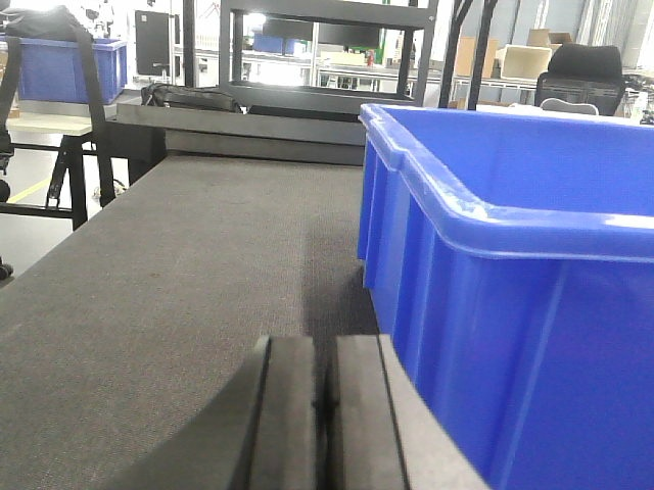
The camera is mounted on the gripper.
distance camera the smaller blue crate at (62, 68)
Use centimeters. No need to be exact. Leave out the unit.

130

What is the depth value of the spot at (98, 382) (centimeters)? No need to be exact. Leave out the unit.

35

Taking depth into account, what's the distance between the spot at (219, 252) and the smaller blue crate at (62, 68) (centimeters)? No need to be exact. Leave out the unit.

100

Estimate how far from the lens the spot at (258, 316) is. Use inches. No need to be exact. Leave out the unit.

17

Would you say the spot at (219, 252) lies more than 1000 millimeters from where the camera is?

no

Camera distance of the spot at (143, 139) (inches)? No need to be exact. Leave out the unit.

52

